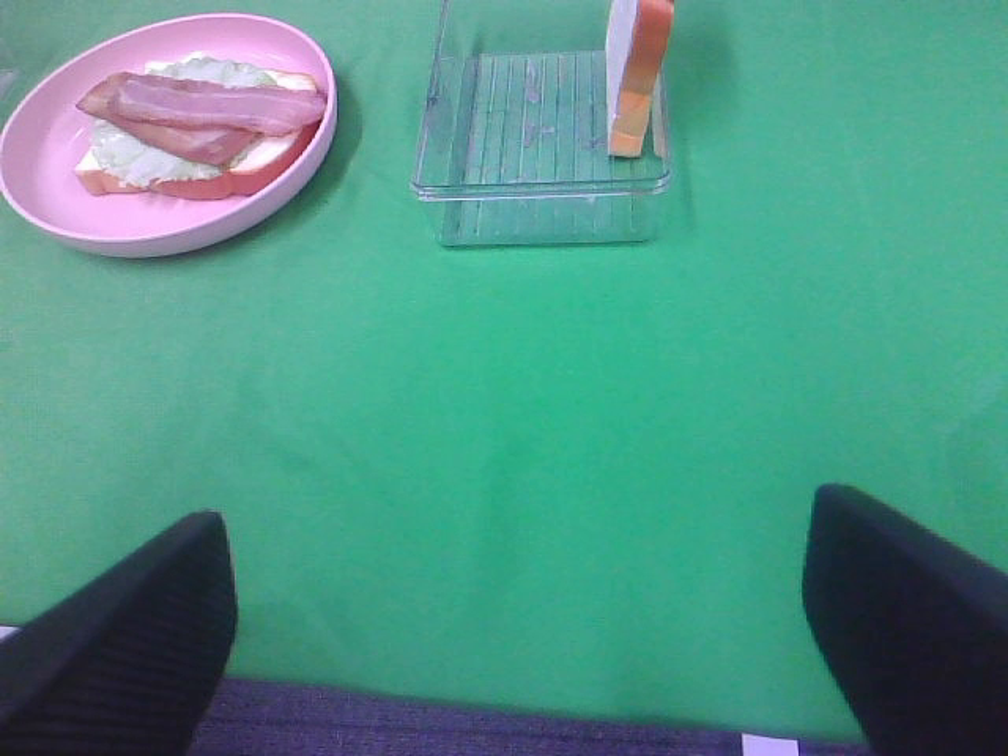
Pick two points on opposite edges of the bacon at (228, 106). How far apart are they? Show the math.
Actual size ≈ 12.9 cm
Edge pixels: (112, 96), (321, 115)
Apparent size = √((321 - 112)² + (115 - 96)²) = 210 px
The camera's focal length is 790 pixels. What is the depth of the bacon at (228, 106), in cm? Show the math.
Depth = focal length · actual size / apparent size = 790 · 12.9 / 210 = 48.5 cm
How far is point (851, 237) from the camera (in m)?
0.409
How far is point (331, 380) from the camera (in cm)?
39.0
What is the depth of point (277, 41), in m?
0.519
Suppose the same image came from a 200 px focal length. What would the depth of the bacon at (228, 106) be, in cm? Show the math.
Depth = focal length · actual size / apparent size = 200 · 12.9 / 210 = 12.3 cm
